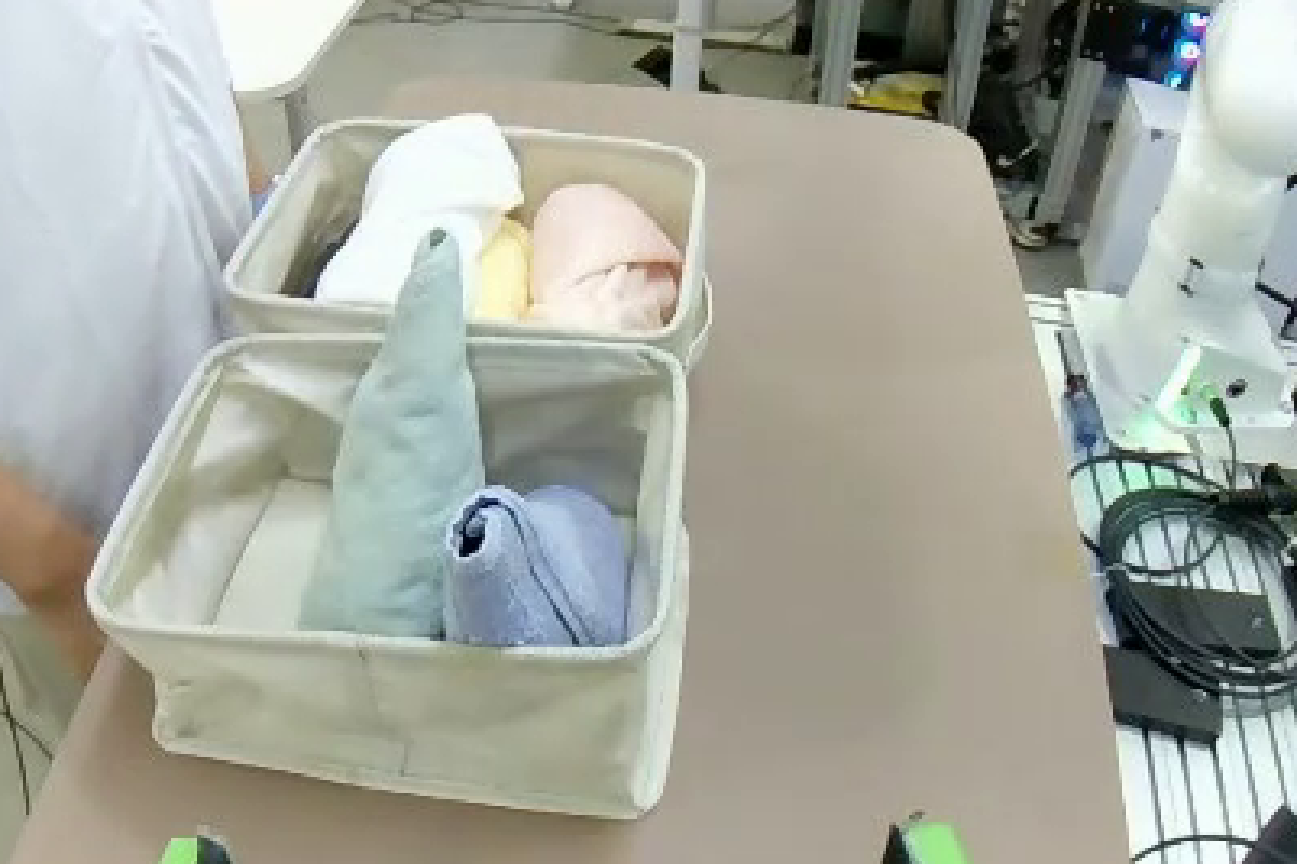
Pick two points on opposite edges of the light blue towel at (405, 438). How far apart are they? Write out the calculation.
Real span ≈ 7.0 cm
Endpoints: (348, 424), (480, 457)
Span in pixels = √((480 − 348)² + (457 − 424)²) = 136 px
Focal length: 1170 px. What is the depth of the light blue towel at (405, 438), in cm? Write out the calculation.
Distance from the camera = focal length × real span / span in pixels = 1170 × 7.0 / 136 = 60.2 cm
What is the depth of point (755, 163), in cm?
102.3
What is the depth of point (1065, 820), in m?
0.59
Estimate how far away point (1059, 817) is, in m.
0.59
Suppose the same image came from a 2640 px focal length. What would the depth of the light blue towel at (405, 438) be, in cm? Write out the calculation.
Distance from the camera = focal length × real span / span in pixels = 2640 × 7.0 / 136 = 135.9 cm
